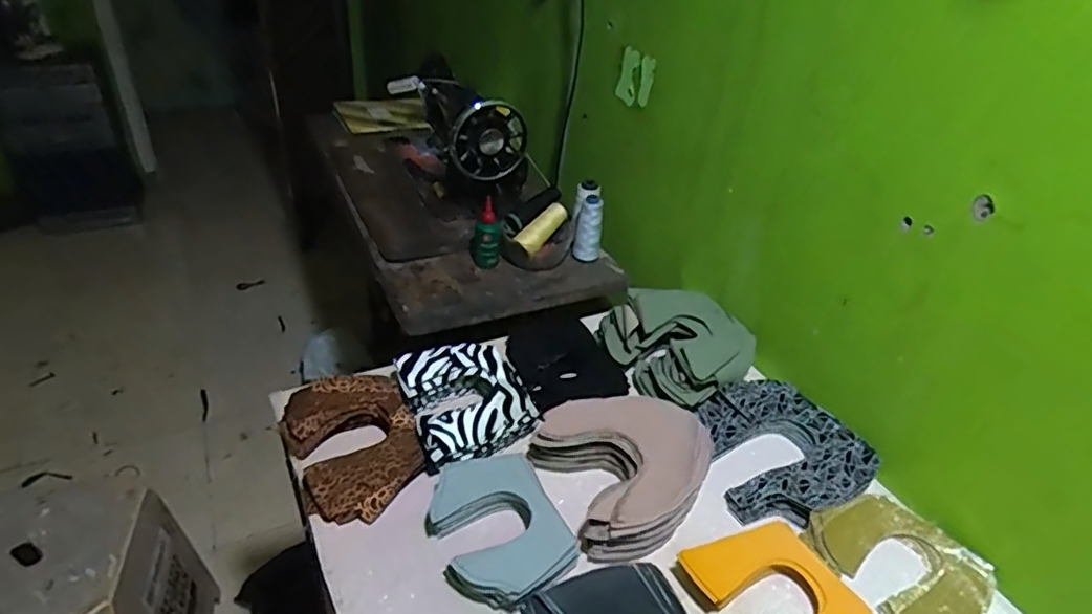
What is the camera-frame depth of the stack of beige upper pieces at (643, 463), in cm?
71.1
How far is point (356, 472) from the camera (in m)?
0.71
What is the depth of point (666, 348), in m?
0.84
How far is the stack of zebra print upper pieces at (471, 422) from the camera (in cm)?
78.0
